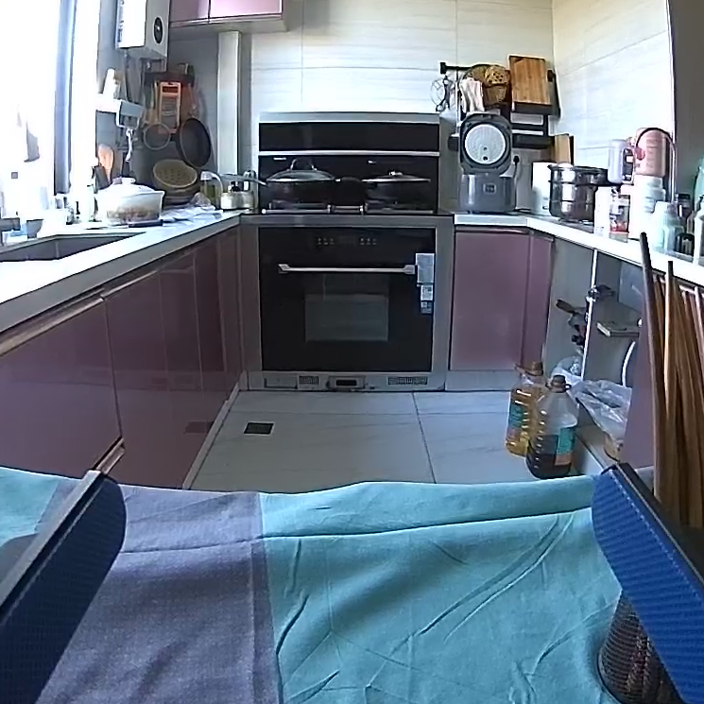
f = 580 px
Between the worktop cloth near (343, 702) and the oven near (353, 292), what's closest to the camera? The worktop cloth
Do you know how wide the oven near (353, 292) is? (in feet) 2.8 feet
